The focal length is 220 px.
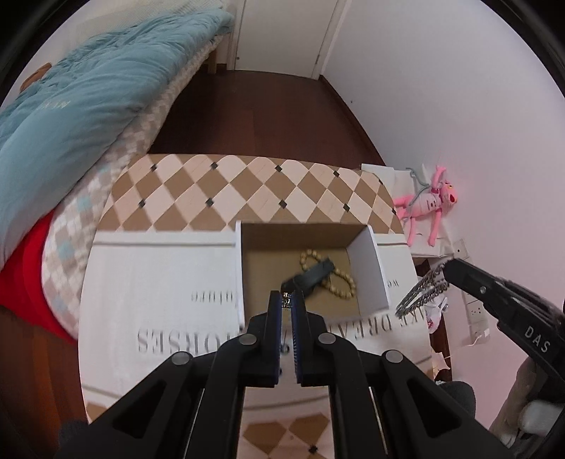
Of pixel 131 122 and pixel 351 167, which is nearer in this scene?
pixel 131 122

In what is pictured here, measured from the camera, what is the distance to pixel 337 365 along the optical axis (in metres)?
0.07

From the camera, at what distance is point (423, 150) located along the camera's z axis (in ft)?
2.68

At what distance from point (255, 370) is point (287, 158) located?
111.4 centimetres

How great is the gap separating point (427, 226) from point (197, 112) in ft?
4.69

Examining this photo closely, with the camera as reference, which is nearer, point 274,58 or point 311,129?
point 311,129

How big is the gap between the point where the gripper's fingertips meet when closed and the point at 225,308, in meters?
0.16

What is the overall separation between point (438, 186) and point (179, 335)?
945 millimetres

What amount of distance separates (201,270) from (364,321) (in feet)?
0.81

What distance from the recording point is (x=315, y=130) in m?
1.27

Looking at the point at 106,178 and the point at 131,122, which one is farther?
the point at 131,122

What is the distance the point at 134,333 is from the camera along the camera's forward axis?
0.703 feet

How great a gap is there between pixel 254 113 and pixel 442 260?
134.9cm

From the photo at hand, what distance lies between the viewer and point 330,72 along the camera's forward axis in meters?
1.58

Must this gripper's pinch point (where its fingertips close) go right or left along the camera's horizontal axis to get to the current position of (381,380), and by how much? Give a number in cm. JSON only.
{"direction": "right", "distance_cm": 3.7}

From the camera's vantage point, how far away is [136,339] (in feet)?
0.69

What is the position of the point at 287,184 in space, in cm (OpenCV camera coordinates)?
(0.5, -9.9, 38.1)

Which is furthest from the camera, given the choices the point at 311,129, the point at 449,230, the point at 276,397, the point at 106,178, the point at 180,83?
the point at 311,129

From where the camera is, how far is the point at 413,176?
2.803 ft

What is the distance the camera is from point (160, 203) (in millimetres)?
309

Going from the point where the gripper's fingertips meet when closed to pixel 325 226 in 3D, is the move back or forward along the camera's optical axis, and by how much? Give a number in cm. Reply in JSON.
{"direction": "forward", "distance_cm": 14.8}

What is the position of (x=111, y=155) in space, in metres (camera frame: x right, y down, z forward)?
(-0.360, -0.176, 0.318)

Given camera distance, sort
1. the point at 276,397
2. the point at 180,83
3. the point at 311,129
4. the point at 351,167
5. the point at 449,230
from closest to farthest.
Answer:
the point at 276,397 → the point at 180,83 → the point at 449,230 → the point at 351,167 → the point at 311,129

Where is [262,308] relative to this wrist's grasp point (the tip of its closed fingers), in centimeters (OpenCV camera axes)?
(-2.8, 5.4, 14.2)

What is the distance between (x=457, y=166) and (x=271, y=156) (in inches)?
34.99

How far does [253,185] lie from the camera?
36.4 cm

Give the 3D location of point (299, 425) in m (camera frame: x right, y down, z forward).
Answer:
(0.020, 0.241, 0.204)
